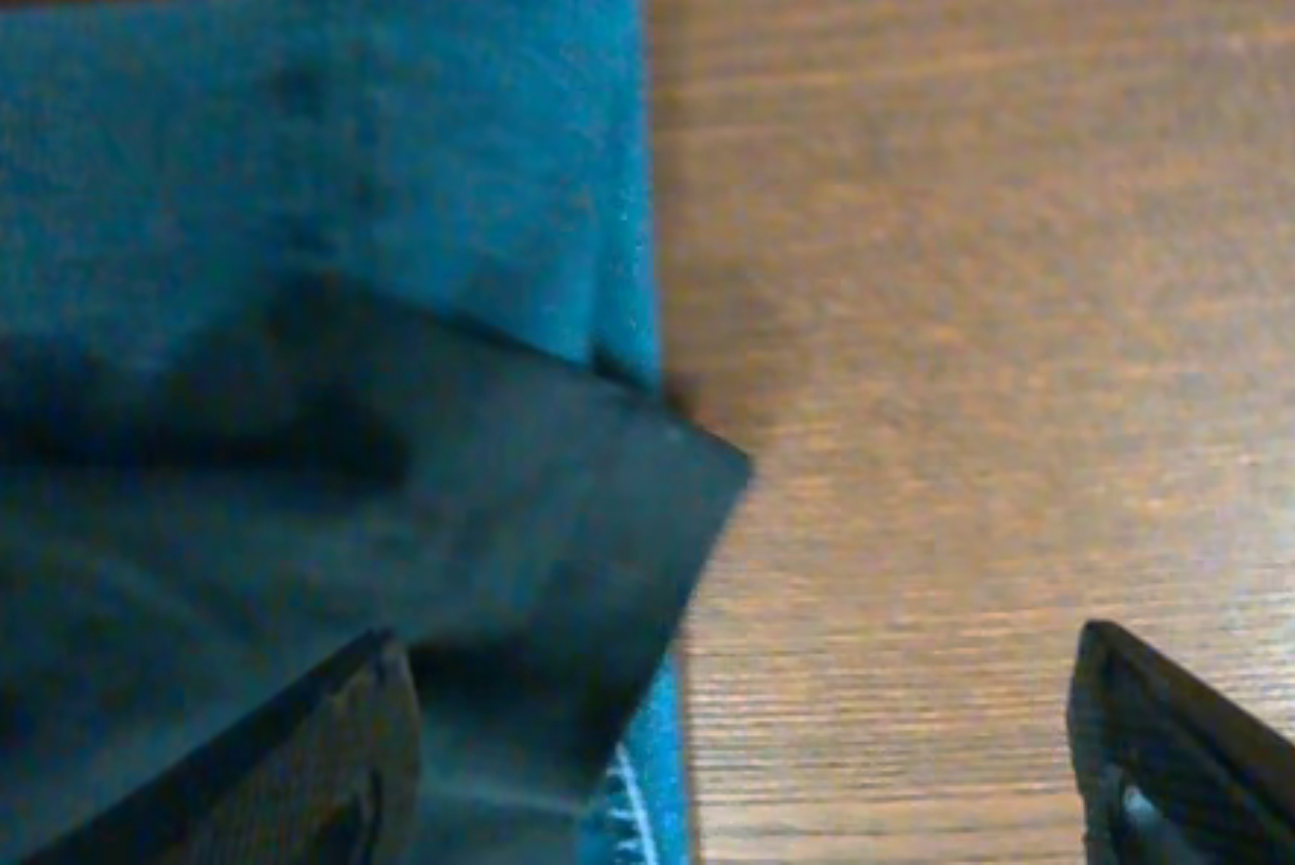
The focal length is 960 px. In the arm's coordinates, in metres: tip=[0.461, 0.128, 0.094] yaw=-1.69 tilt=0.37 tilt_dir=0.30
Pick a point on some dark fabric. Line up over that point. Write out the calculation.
Dark fabric: at (118, 538)
Going straight down, the gripper lands at: (822, 447)
Gap right in the image ≈ -0.108 m
Gap up in the image ≈ -0.005 m
Image right, in the arm's axes = (cos(yaw), sin(yaw)) = (cos(-1.69), sin(-1.69)) = (-0.119, -0.993)
Image up, in the arm's axes = (-sin(yaw), cos(yaw)) = (0.993, -0.119)
Move = gap right × image right + gap up × image up = -0.108 × (-0.119, -0.993) + (-0.005) × (0.993, -0.119) = (0.008, 0.108) m
New position = tip + move = (0.461, 0.128) + (0.008, 0.108) = (0.469, 0.236) m
Length of the move = √(0.008² + 0.108²) = 0.108 m
Lined up before moving (within 0.02 m)? 0.108 ≥ 0.02, so no
